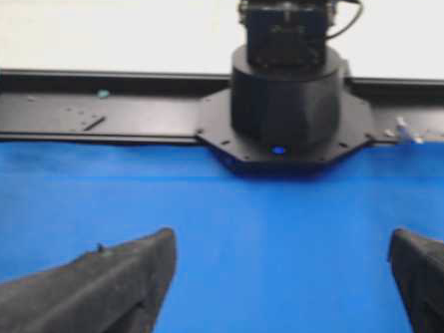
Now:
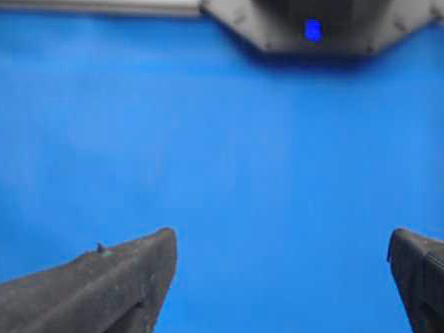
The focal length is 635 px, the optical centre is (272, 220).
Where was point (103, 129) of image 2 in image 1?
[121, 217]
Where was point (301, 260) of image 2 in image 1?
[272, 297]
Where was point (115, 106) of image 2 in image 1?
[130, 203]
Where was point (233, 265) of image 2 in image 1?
[220, 301]
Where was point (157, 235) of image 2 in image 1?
on the gripper
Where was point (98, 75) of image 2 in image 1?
[117, 183]
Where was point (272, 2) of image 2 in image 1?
[249, 132]
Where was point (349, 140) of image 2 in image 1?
[308, 221]
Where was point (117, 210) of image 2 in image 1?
hidden
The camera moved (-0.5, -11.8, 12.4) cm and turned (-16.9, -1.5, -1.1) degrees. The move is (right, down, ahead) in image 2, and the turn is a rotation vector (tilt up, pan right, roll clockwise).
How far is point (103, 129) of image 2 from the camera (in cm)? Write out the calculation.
In image 1: (121, 217)
Lens distortion: small
Without the rotation = (121, 217) rotated by (16.9, 1.5, 1.1) degrees = (134, 21)
Parallax in y = 21 − 129 = -108 px
Pixels from centre = 21 − 220 = -199 px
Depth = (focal length × move down − pixels from centre × move ahead) ÷ parallax = (635 × (-11.8) − (-199) × 12.4) ÷ (-108) = (-7493 − (-2467.6)) ÷ (-108) = -5025.4 ÷ (-108) = 46.5 cm
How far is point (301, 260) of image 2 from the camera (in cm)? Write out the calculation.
In image 1: (272, 297)
Lens distortion: small
Without the rotation = (272, 297) rotated by (16.9, 1.5, 1.1) degrees = (289, 108)
Parallax in y = 108 − 260 = -152 px
Pixels from centre = 108 − 220 = -112 px
Depth = (focal length × move down − pixels from centre × move ahead) ÷ parallax = (635 × (-11.8) − (-112) × 12.4) ÷ (-152) = (-7493 − (-1388.8)) ÷ (-152) = -6104.2 ÷ (-152) = 40.2 cm
